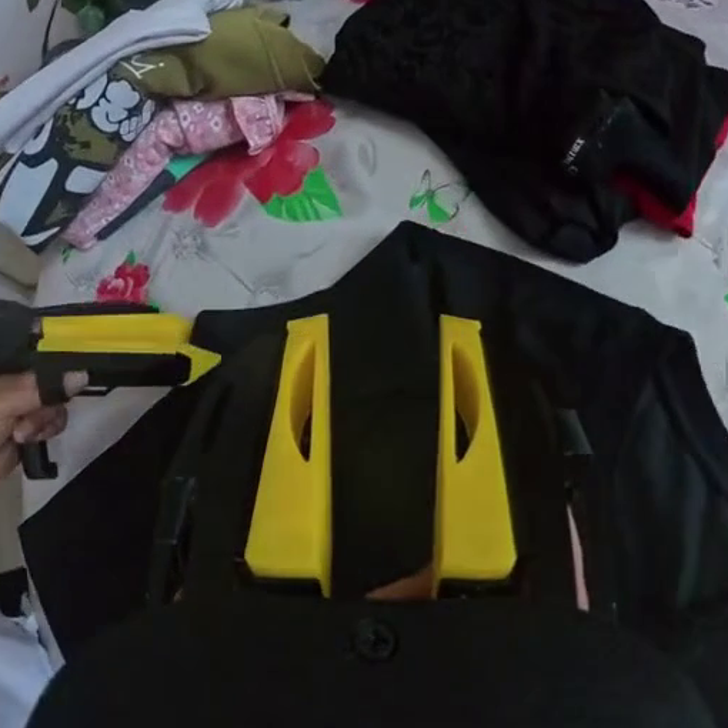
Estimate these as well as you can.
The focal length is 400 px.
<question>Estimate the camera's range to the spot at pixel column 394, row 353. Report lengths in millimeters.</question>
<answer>It's 258 millimeters away.</answer>
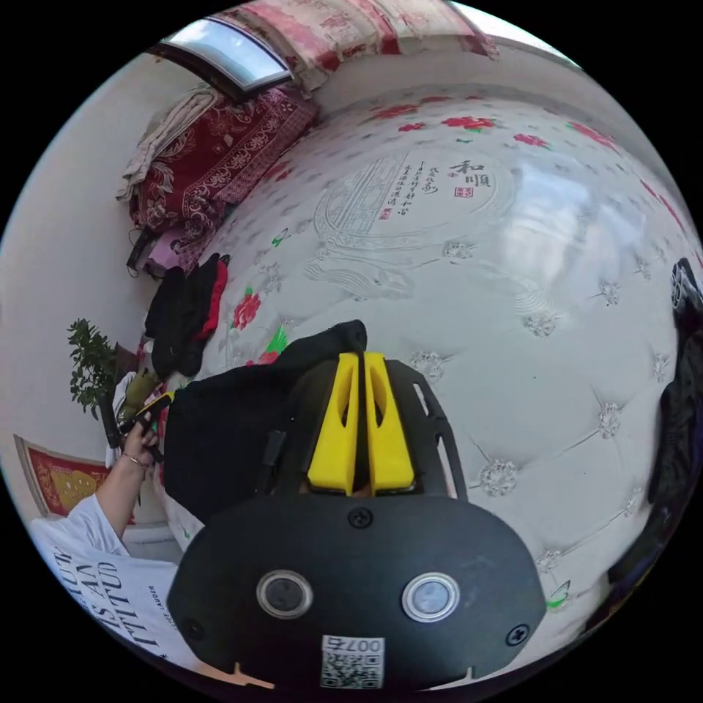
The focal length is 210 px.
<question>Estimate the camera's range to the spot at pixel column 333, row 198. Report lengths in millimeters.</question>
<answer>It's 356 millimeters away.</answer>
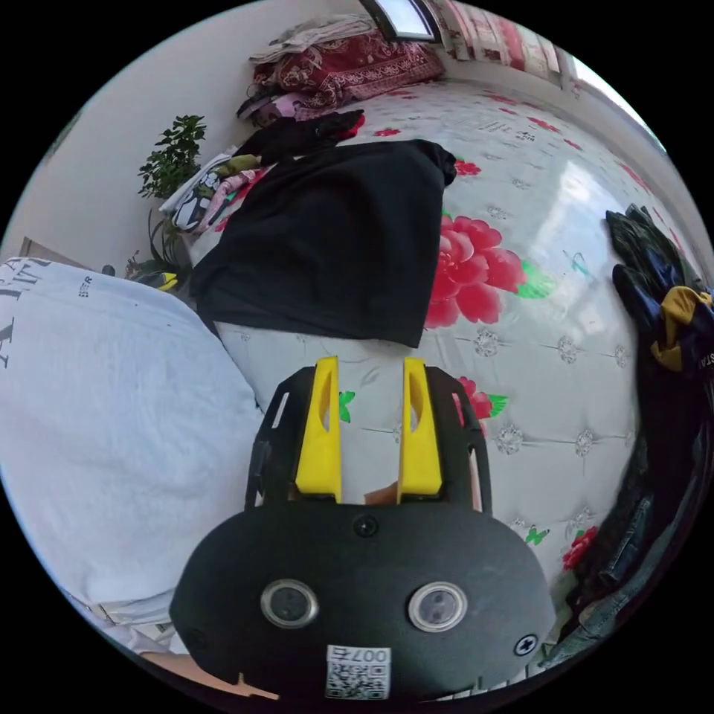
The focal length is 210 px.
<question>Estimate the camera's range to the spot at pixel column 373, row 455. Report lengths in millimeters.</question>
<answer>It's 251 millimeters away.</answer>
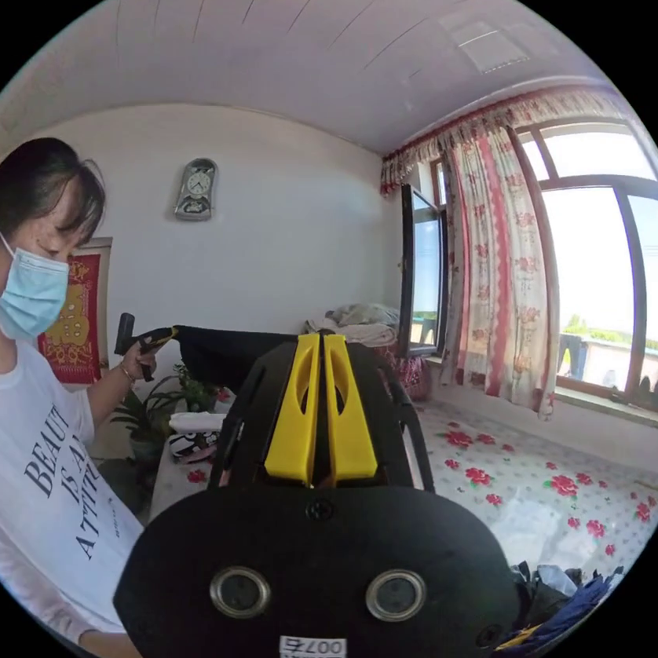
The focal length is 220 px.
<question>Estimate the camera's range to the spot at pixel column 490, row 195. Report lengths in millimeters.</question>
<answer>It's 1460 millimeters away.</answer>
